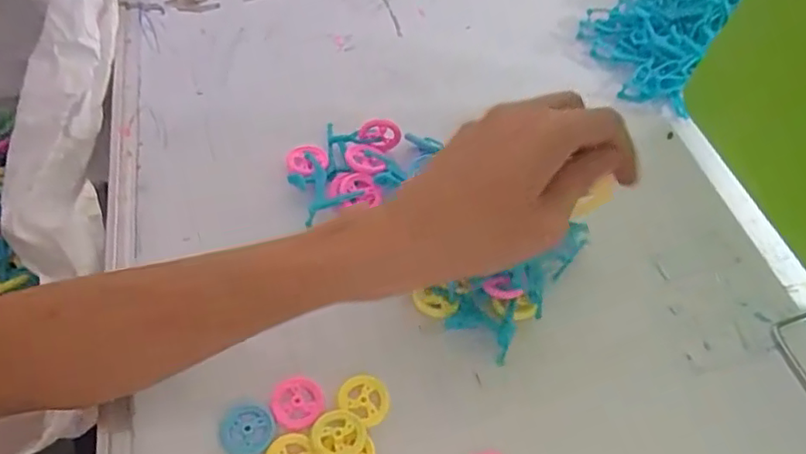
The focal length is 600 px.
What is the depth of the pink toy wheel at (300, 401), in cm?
34.0
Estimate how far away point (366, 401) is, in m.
0.341
